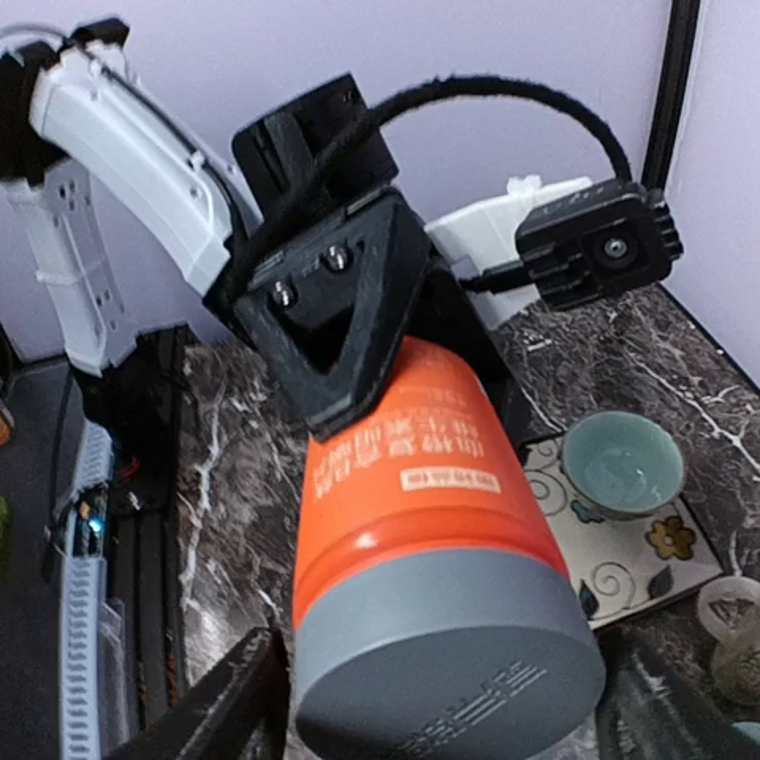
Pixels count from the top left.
With the gripper as reference, the floral tile sits to the right.
